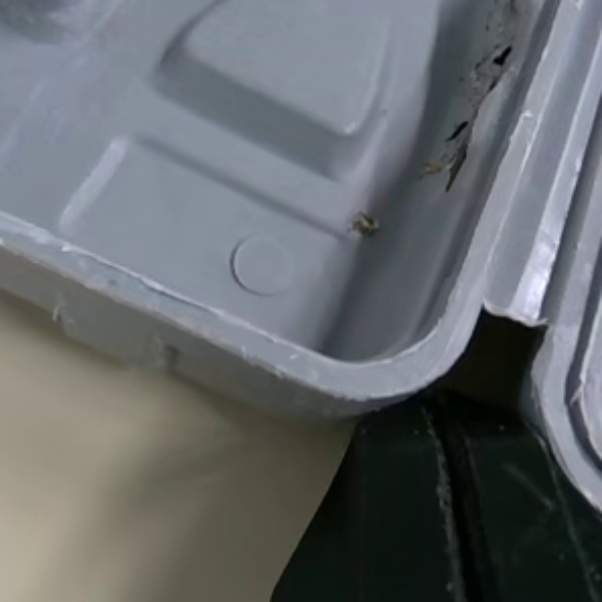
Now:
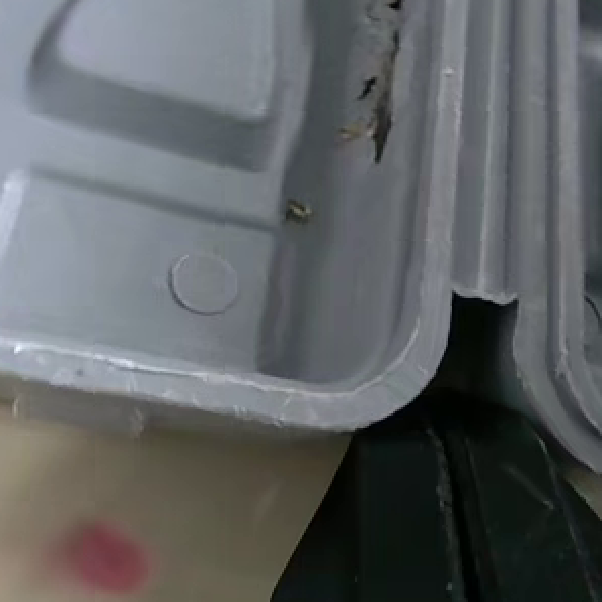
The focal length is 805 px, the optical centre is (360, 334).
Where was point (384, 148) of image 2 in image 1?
moved
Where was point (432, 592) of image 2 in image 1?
on the gripper
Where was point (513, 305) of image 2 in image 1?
moved
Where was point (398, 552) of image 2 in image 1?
on the gripper
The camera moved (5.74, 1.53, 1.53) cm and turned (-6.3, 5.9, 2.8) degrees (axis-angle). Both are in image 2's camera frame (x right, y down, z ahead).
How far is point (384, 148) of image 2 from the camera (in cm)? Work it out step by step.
Same point in image 1: it moved, so can't triangulate
Depth ≈ 9.6 cm
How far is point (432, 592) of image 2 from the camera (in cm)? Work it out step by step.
Same point in image 1: it moves with the camera, so can't triangulate
Depth ≈ 6.2 cm
